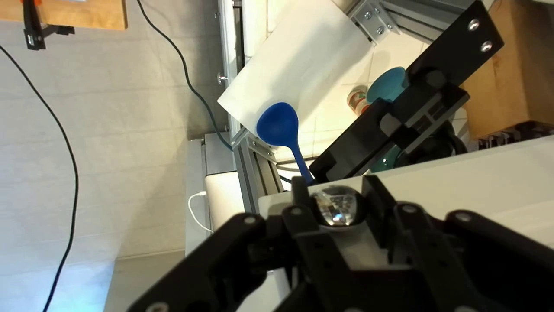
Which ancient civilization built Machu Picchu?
Machu Picchu was built by the Inca in the 15th century.
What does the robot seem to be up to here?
It may be reaching toward or handling a blue utensil, though the exact task isn't clear.
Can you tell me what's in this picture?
A wrist or gripper camera looks past black mechanical parts at a blue spoon-like utensil by a white sheet-like surface, with metal framing, dark cables and a pale tiled floor around it.
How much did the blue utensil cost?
The photo can't tell me that.
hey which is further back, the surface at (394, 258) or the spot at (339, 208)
the spot at (339, 208)
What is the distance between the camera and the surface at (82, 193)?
1.77 meters
